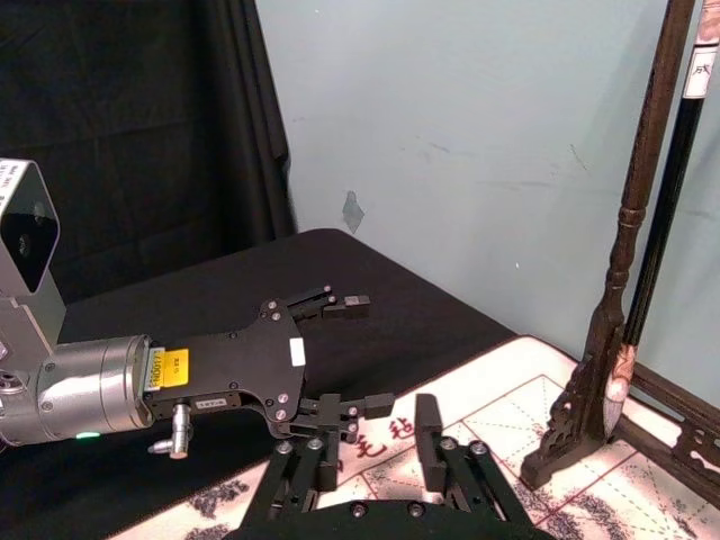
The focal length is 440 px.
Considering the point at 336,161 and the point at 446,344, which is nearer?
the point at 446,344

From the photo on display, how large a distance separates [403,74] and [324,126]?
21.8cm

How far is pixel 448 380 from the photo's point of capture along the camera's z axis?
1.389 ft

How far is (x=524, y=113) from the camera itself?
1.309 ft

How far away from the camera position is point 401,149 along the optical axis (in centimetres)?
56.5

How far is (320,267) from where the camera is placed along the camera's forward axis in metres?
0.66

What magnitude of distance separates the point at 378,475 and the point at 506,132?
32.8 centimetres

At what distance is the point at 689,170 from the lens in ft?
1.00

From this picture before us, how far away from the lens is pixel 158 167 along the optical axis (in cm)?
82.9

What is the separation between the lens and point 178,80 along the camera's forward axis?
2.624 feet

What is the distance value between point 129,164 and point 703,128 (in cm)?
82.7

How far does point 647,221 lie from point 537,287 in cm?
13.2

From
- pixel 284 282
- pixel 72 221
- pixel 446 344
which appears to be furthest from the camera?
pixel 72 221

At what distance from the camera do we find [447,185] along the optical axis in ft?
1.69

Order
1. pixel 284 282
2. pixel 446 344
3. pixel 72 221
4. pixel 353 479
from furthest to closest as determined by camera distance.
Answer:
pixel 72 221, pixel 284 282, pixel 446 344, pixel 353 479

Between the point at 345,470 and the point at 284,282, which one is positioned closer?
the point at 345,470

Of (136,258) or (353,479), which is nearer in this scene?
(353,479)

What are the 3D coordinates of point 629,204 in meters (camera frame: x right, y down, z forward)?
(0.148, -0.036, 0.239)

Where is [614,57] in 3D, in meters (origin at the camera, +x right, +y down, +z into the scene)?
(0.189, -0.156, 0.322)

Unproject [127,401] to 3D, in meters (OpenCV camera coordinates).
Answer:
(-0.132, 0.075, 0.252)

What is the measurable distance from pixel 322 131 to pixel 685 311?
21.79 inches

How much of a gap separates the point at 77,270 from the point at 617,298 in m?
0.87

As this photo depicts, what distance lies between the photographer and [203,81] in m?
0.82
